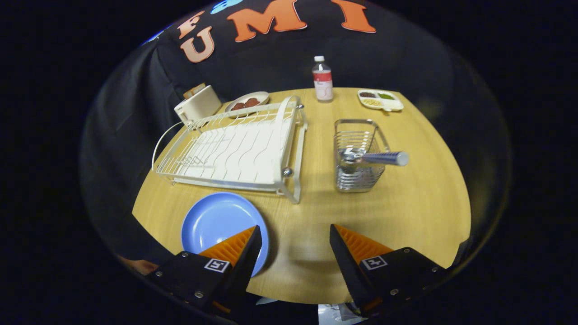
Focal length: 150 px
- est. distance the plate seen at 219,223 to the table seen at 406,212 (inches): 13.5
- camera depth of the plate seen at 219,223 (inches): 9.3
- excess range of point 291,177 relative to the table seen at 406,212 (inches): 3.8
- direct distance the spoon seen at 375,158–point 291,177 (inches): 7.0
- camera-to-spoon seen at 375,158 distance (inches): 5.5
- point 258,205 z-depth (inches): 10.3
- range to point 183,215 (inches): 11.0
